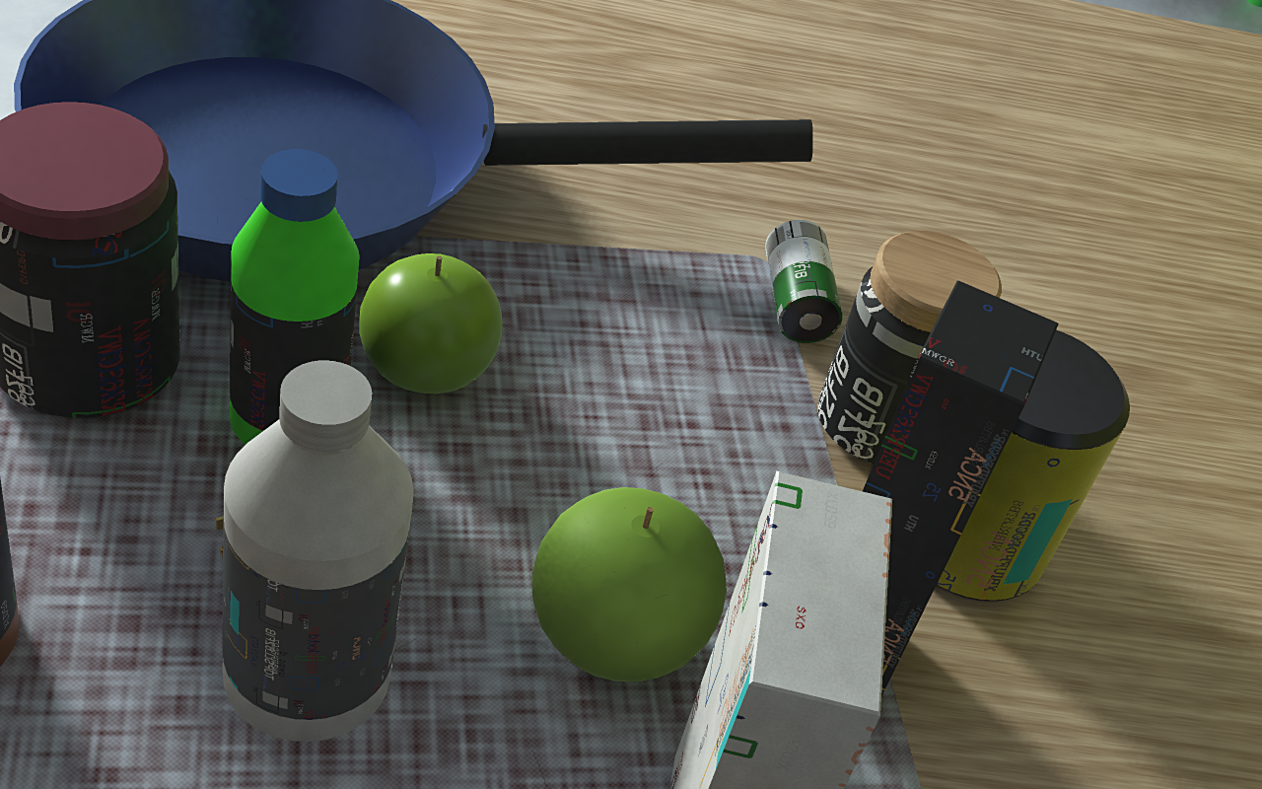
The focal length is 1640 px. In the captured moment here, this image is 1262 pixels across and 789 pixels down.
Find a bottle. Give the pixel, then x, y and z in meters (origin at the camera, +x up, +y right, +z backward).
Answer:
(314,560), at (-0.056, -0.107, -0.557)

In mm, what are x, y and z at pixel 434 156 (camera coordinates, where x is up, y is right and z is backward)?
(130, -108, -898)

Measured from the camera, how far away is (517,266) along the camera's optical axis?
85.2 centimetres

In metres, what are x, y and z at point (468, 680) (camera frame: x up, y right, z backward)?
(-0.116, -0.066, -0.667)

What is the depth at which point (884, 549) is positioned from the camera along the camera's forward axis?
521 mm

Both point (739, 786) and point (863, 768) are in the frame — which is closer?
point (739, 786)

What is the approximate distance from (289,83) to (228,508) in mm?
419

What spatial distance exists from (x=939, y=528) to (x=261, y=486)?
245 millimetres

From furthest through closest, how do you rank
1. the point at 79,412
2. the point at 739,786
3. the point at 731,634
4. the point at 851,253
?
1. the point at 851,253
2. the point at 79,412
3. the point at 731,634
4. the point at 739,786

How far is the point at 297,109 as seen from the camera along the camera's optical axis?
907 mm

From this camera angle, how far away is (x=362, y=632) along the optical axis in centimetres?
59.6

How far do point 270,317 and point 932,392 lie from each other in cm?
27.4

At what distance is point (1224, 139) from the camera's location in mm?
1066

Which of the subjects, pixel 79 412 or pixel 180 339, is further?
pixel 180 339

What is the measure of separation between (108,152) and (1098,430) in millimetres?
423

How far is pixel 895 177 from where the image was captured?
0.970 metres

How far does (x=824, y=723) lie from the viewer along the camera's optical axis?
48.3 cm

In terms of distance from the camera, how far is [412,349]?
0.736 metres
